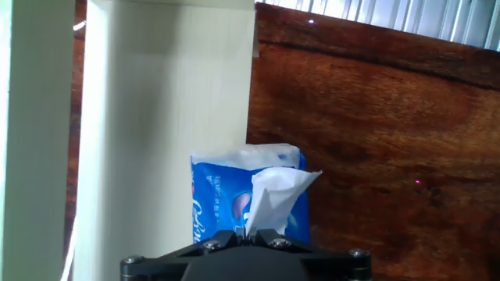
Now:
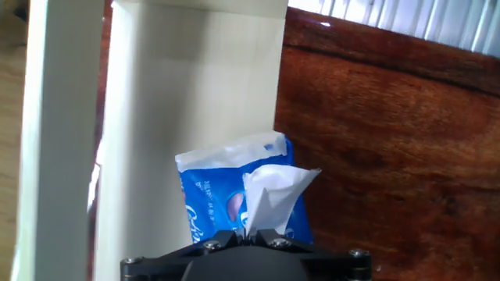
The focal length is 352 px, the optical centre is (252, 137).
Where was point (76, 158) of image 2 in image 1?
[48, 151]
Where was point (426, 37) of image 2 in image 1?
[405, 30]
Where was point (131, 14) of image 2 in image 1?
[106, 11]
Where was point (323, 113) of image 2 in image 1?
[307, 108]
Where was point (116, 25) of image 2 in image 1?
[90, 23]
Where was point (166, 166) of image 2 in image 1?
[145, 162]
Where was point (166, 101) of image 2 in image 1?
[141, 96]
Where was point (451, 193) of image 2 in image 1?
[436, 183]
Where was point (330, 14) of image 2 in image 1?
[309, 10]
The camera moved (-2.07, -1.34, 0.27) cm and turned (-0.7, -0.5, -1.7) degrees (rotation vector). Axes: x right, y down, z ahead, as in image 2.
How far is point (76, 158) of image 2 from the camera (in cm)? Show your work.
Match in image 1: (48, 151)
Lens distortion: small
Corrected for the turn = (48, 151) rotated by (0.7, 0.5, 1.7) degrees = (52, 141)
Shift in x = 52 − 76 = -24 px
Pixels from centre = 52 − 252 = -200 px
Depth = (focal length × move right − pixels from centre × move ahead) / shift = (352 × (-2.07) − (-200) × 0.27) / (-24) = (-728.64 − (-54)) / (-24) = -674.64 / (-24) = 28.1 cm
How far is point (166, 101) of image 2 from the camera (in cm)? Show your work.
Match in image 1: (141, 96)
Lens distortion: small
Corrected for the turn = (141, 96) rotated by (0.7, 0.5, 1.7) degrees = (146, 89)
Shift in x = 146 − 166 = -20 px
Pixels from centre = 146 − 252 = -106 px
Depth = (focal length × move right − pixels from centre × move ahead) / shift = (352 × (-2.07) − (-106) × 0.27) / (-20) = (-728.64 − (-28.62)) / (-20) = -700.02 / (-20) = 35.0 cm
